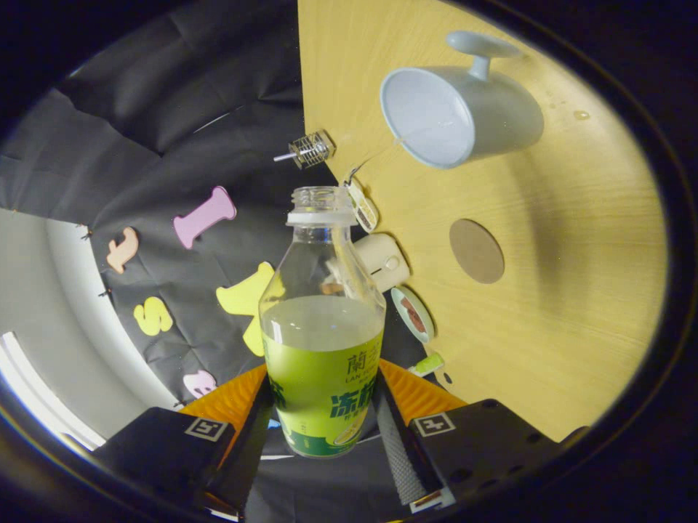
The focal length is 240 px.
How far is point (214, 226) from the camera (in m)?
0.776
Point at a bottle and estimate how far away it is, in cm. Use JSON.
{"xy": [321, 306], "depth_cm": 9.1}
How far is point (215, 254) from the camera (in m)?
0.796
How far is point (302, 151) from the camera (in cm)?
49.2
